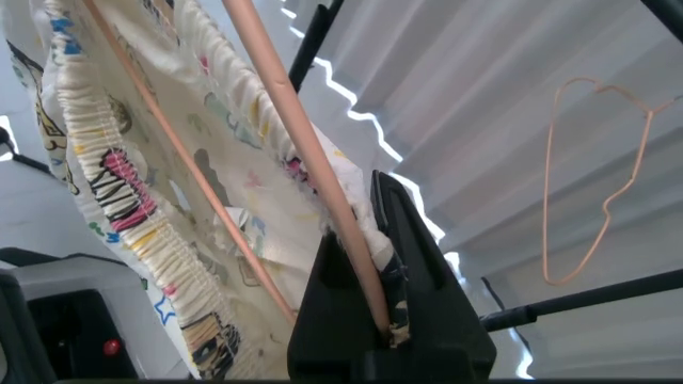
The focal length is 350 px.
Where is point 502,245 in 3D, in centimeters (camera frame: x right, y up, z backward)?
(63.8, -20.9, -133.2)

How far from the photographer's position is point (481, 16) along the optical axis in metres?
1.128

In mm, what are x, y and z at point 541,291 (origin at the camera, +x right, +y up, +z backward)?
(767, -376, -1285)

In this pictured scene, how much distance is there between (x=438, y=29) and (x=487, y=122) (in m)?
0.386

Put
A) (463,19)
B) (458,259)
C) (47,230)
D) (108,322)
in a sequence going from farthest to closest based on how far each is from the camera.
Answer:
(458,259) > (463,19) > (47,230) > (108,322)

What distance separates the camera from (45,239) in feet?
3.047

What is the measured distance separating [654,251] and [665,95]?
43.8cm

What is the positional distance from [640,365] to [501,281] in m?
0.477

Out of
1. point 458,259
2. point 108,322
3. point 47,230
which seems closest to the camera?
point 108,322

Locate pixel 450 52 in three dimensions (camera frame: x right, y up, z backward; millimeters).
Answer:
(417, 510, -1263)

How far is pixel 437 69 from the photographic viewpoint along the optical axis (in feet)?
4.370

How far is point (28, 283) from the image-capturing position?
66.9cm

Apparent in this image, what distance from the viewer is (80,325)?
0.709 m

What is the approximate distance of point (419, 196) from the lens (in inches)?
62.83

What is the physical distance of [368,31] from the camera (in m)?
1.501

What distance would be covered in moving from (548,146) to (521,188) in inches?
7.32

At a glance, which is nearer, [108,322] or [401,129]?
[108,322]

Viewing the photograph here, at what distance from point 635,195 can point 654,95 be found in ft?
0.915

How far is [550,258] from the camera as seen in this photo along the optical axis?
1212 millimetres

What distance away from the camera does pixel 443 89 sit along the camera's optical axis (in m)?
1.339

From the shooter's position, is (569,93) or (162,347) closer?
(162,347)

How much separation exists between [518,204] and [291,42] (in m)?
1.274

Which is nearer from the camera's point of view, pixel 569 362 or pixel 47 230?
pixel 47 230
